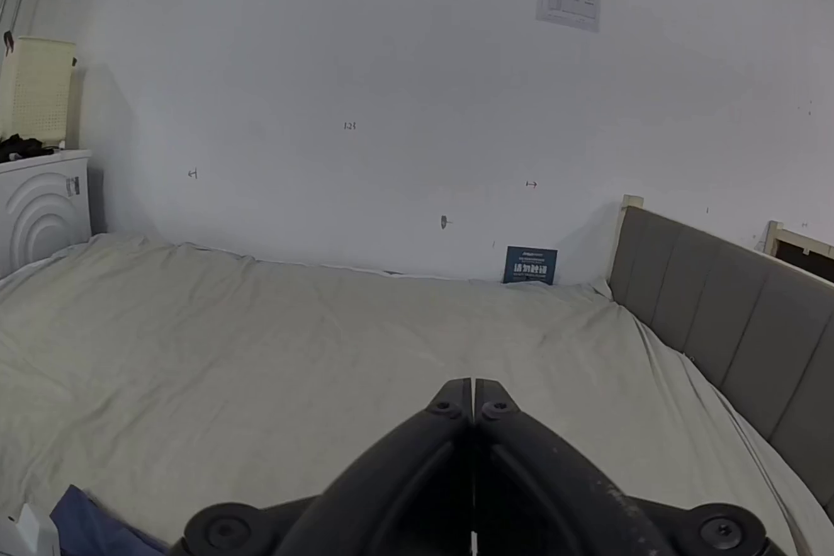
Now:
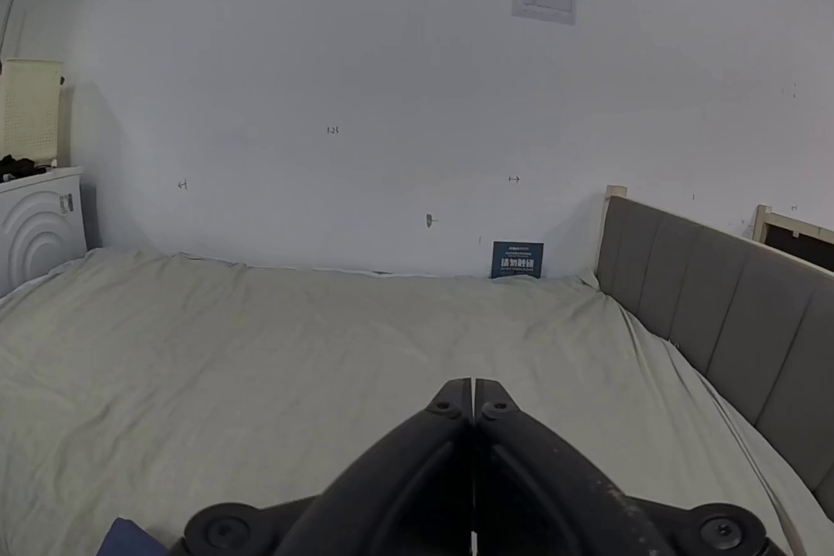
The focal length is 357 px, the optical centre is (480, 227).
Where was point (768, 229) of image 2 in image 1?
[778, 245]
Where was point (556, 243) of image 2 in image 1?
[570, 250]
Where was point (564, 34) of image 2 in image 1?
[586, 41]
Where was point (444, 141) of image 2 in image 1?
[462, 143]
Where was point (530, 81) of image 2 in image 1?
[551, 86]
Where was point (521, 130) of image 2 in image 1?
[540, 135]
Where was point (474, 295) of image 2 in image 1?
[487, 299]
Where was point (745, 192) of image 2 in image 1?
[755, 206]
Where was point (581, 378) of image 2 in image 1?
[597, 388]
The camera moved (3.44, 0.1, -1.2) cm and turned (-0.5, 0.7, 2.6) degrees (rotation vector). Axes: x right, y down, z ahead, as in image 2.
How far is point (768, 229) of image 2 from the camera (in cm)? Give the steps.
Same point in image 1: (778, 245)
Lens distortion: too large to triangulate
Estimated depth ≈ 125.0 cm
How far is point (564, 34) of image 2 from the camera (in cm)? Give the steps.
Same point in image 1: (586, 41)
Lens distortion: too large to triangulate
Estimated depth ≈ 108.4 cm
